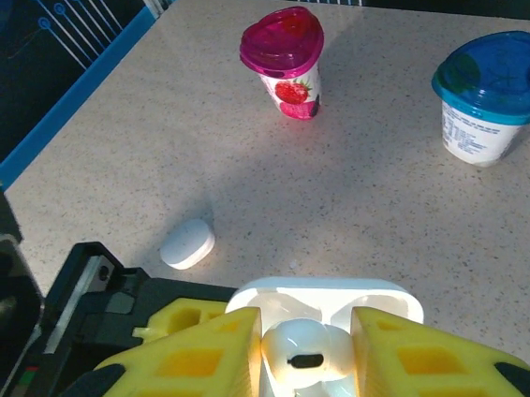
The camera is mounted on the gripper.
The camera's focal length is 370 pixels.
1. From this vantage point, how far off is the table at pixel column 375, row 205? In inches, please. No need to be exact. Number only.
15
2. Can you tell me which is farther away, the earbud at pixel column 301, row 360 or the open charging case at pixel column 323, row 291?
open charging case
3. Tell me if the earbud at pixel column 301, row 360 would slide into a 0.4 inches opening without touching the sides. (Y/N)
N.
